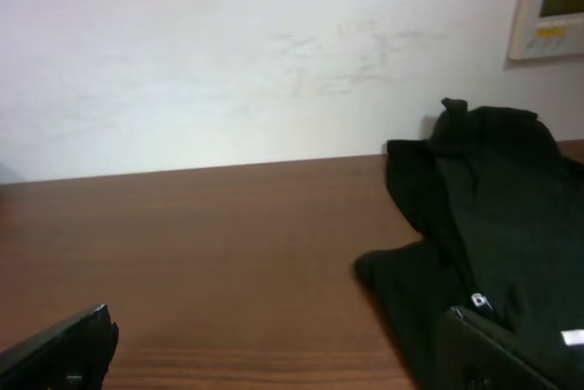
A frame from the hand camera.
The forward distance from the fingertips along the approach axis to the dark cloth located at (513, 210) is 10.7 inches.
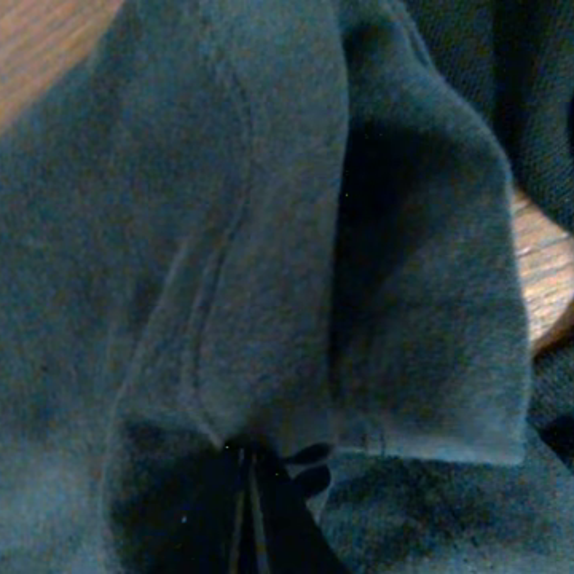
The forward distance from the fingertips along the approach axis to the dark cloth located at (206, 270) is 1.0 inches.
